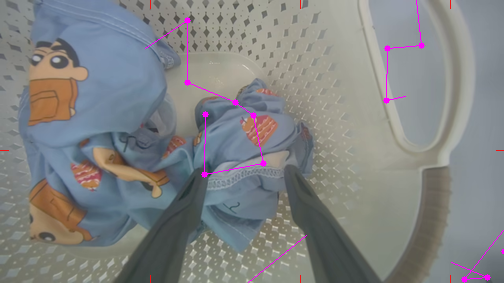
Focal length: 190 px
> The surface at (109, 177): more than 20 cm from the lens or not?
No
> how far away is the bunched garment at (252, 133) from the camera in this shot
Maybe 10.5 cm.
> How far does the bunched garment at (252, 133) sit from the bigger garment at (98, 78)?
Approximately 8.3 cm.
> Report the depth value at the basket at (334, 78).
It's 13.3 cm away.
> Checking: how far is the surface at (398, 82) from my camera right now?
24.9 cm, roughly.
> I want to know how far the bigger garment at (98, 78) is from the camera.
Estimated at 9.6 cm.
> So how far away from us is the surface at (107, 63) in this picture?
9.6 cm or so.
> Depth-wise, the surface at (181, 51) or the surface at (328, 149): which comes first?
The surface at (328, 149) is closest.
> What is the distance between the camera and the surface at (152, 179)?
Its depth is about 10.8 cm.
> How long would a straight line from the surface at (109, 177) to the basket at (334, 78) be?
roughly 15.4 cm
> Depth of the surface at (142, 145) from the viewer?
The camera is 11.0 cm from the surface at (142, 145).
